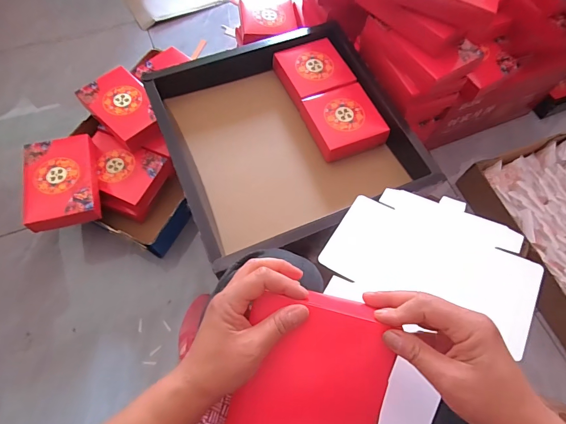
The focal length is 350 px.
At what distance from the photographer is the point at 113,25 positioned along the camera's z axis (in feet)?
3.720

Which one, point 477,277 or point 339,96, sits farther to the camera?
point 339,96

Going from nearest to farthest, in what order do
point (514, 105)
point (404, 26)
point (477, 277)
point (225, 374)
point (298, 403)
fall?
point (225, 374)
point (298, 403)
point (477, 277)
point (404, 26)
point (514, 105)

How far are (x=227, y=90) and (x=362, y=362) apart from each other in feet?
2.116

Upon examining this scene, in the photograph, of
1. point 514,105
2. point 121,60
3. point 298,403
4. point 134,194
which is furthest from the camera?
point 121,60

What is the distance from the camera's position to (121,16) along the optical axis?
115.7 cm

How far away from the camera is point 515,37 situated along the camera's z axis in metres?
0.804

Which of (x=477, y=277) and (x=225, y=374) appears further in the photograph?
(x=477, y=277)

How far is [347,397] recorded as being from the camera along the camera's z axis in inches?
12.10

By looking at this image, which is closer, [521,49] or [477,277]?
[477,277]

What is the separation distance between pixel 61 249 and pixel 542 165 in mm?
1231

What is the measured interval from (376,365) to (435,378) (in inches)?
2.11

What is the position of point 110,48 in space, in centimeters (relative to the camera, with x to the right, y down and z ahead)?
(-53.3, -50.8, 108.8)

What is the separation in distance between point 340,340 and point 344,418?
0.237ft

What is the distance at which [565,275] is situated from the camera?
76.5 centimetres

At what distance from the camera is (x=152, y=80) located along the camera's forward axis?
696 mm

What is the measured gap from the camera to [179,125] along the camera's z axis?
70.6 centimetres

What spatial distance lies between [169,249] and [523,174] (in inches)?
34.67

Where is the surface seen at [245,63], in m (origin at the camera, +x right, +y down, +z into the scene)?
(-0.083, -0.325, 0.767)

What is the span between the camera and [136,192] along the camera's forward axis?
78.1cm

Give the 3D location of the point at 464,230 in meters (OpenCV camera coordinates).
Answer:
(0.241, 0.025, 0.467)

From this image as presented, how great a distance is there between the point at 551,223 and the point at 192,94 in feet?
2.835

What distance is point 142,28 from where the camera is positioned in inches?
44.81
